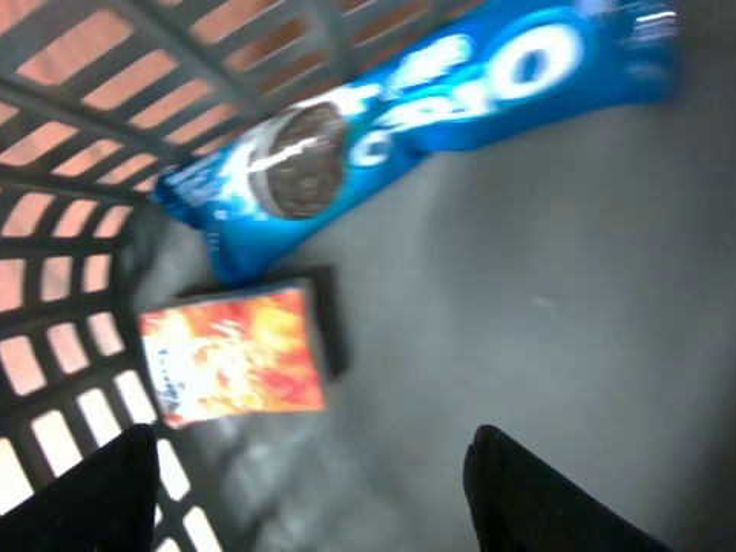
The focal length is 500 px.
Q1. Would cropping away the left half of this picture keep the packet at pixel (232, 345) in view?
A1. no

Q2. Which direction, right or left, would the Oreo pack travel in this view if relocated farther from the gripper on the same side?
A2. right

Q3. Cropping away the upper part of the picture bit by bit, which of the packet at pixel (232, 345) or the Oreo pack is the last to remain?
A3. the packet

Q4. If you scanned the image starting at its right edge, which would you reach last, the Oreo pack or the packet at pixel (232, 345)?
A4. the packet

Q5. A scanner reads this picture one horizontal line at a time, beginning with the bottom line. Which of the Oreo pack or the packet at pixel (232, 345) does it reach first?
A5. the packet

